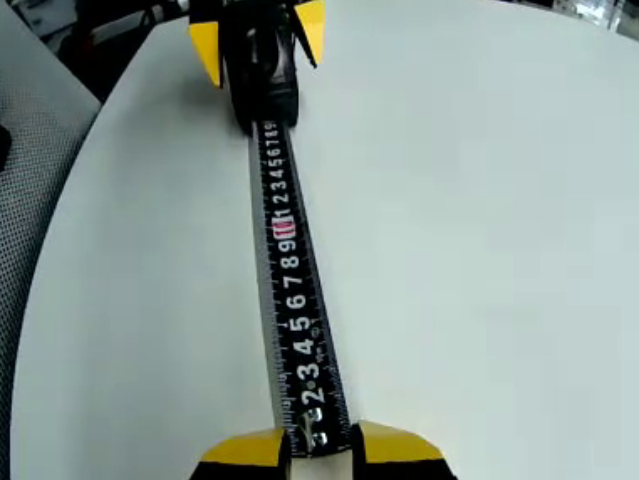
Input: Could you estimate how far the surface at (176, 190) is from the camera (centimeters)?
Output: 20.7cm.
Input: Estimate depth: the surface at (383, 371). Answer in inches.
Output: 5.4in.
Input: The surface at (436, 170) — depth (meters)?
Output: 0.207m.
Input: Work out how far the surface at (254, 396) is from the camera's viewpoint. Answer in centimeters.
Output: 13.2cm.
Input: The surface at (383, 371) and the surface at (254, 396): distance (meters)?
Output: 0.054m.
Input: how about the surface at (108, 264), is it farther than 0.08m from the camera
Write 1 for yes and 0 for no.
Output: 1
